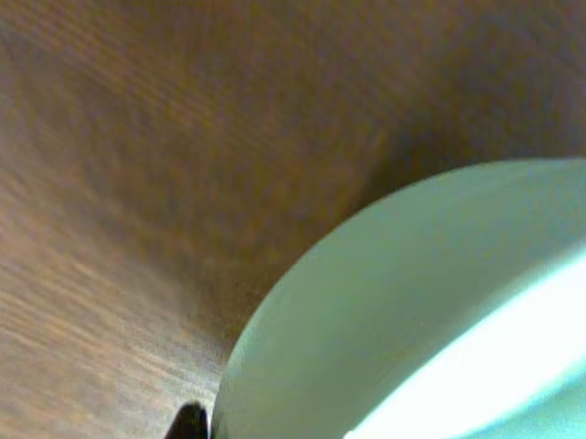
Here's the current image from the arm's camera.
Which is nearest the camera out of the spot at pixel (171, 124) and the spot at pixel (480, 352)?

spot at pixel (171, 124)

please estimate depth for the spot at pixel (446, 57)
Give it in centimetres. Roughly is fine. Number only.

11

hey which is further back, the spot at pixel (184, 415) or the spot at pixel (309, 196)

spot at pixel (309, 196)

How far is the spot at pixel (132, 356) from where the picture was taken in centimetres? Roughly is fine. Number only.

11

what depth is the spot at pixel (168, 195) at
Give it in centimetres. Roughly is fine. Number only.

10

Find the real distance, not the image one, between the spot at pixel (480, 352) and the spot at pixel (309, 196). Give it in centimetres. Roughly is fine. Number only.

5

